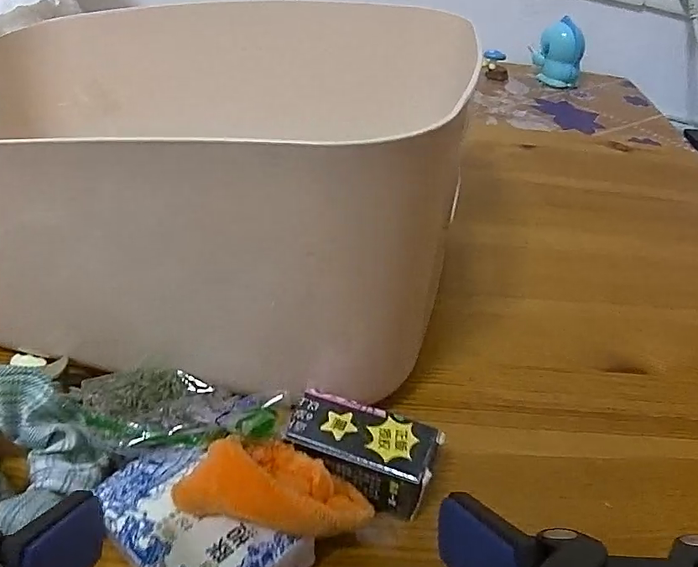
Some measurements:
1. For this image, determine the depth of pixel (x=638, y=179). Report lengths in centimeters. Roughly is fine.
~43 centimeters.
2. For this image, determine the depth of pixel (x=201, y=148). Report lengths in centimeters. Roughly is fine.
~17 centimeters.
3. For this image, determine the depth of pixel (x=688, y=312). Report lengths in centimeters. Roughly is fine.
~30 centimeters.
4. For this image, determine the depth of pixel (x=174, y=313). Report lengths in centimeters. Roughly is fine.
~21 centimeters.
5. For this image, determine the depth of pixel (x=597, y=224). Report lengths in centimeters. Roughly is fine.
~37 centimeters.
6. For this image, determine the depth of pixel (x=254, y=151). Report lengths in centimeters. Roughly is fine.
~16 centimeters.
